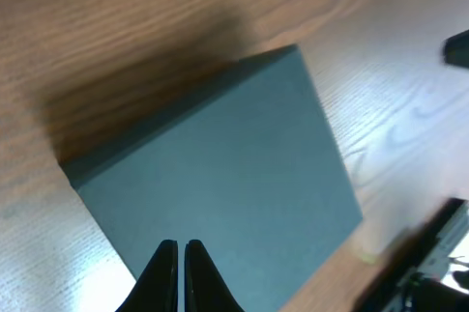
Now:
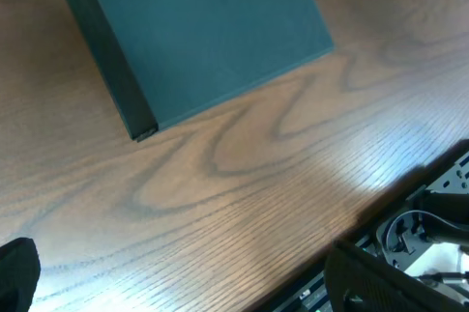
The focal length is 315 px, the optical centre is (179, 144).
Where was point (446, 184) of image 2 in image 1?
[432, 261]
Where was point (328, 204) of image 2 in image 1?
[332, 301]
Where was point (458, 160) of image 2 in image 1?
[442, 230]
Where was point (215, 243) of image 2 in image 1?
out of view
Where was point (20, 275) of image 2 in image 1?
on the gripper
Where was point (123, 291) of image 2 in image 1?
out of view
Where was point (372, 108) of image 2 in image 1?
[377, 198]
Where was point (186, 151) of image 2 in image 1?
hidden
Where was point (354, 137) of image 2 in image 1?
[359, 232]
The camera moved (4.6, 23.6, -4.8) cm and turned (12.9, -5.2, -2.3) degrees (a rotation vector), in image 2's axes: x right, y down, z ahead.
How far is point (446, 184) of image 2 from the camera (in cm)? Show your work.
Same point in image 1: (432, 261)
Lens distortion: small
With the camera's turn undone = (432, 261) rotated by (-12.9, 5.2, 2.3) degrees = (515, 380)
Disparity in y = 380 - 184 = 196 px
Pixels from centre = 380 - 144 = 236 px
Depth = (focal length · move down - pixels from centre · move ahead) / disparity = (315 · 23.6 - 236 · (-4.8)) / 196 = (7434 - (-1132.8)) / 196 = 8566.8 / 196 = 43.7 cm
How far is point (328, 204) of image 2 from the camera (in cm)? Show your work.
Same point in image 1: (332, 301)
Lens distortion: small
With the camera's turn undone = (332, 301) rotated by (-12.9, 5.2, 2.3) degrees = (389, 424)
Disparity in y = 424 - 204 = 220 px
Pixels from centre = 424 - 144 = 280 px
Depth = (focal length · move down - pixels from centre · move ahead) / disparity = (315 · 23.6 - 280 · (-4.8)) / 220 = (7434 - (-1344)) / 220 = 8778 / 220 = 39.9 cm
